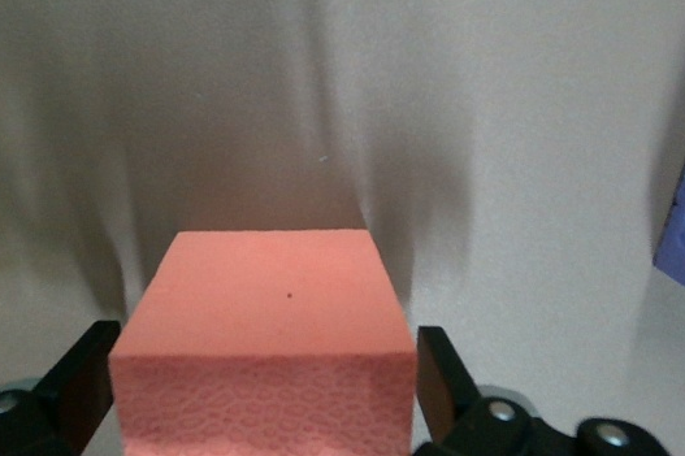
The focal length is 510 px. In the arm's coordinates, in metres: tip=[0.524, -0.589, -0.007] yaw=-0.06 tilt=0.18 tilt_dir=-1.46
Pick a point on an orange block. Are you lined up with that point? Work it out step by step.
Orange block: pixel (264, 351)
Spot straight below the gripper: (270, 351)
Offset right in the picture ≈ 0.002 m
Offset up in the picture ≈ 0.041 m
Picture right, in the arm's axes = (cos(yaw), sin(yaw)) = (cos(-0.06), sin(-0.06)) = (0.998, -0.060)
Picture up, in the arm's axes = (-sin(yaw), cos(yaw)) = (0.060, 0.998)
Move = offset right × picture right + offset up × picture up = 0.002 × (0.998, -0.060) + 0.041 × (0.060, 0.998) = (0.004, 0.041) m
Goal = tip + move = (0.524, -0.589) + (0.004, 0.041) = (0.528, -0.548) m
Length of the move = √(0.004² + 0.041²) = 0.041 m
Lined up (within 0.02 m)? 0.041 ≥ 0.02, so no
